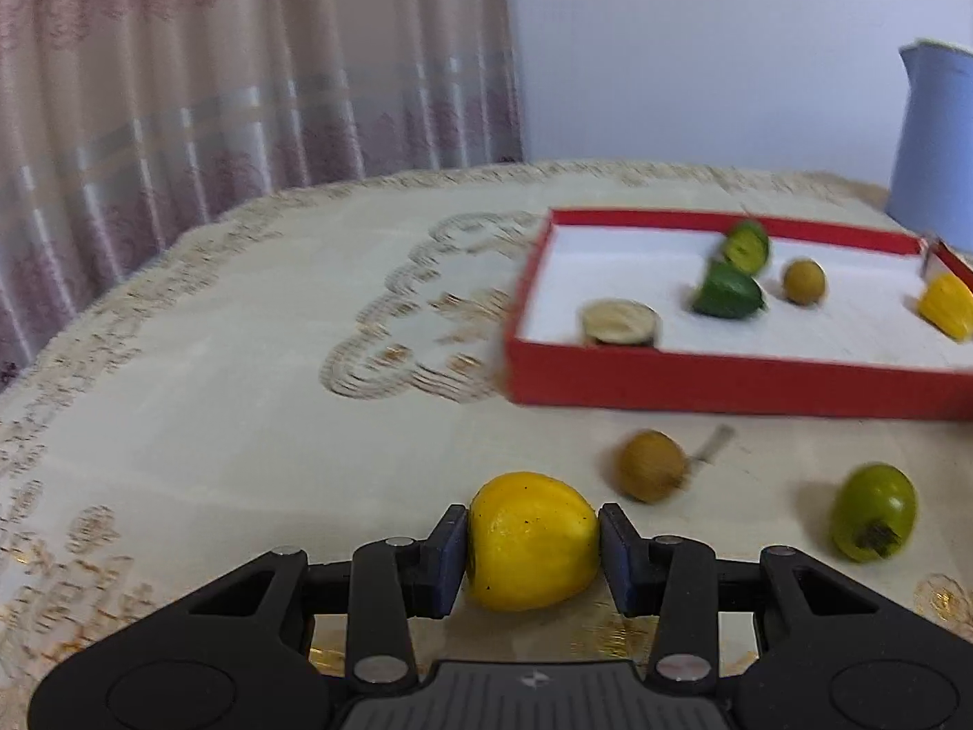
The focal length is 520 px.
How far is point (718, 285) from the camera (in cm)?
26.9
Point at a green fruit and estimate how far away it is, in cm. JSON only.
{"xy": [873, 511], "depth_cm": 14.0}
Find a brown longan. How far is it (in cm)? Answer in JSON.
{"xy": [652, 466], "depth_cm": 17.3}
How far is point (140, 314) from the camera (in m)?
0.37
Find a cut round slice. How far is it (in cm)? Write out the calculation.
Location: (619, 325)
Endpoints: (579, 321), (659, 323)
Apparent span = sqrt((659 - 579)**2 + (323 - 321)**2) = 80 px
Actual span ~ 3.5 cm
Depth = focal length * actual span / apparent span = 520 * 3.5 / 80 = 22.8 cm
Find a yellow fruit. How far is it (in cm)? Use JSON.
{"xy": [532, 549], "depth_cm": 13.1}
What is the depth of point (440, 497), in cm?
19.4
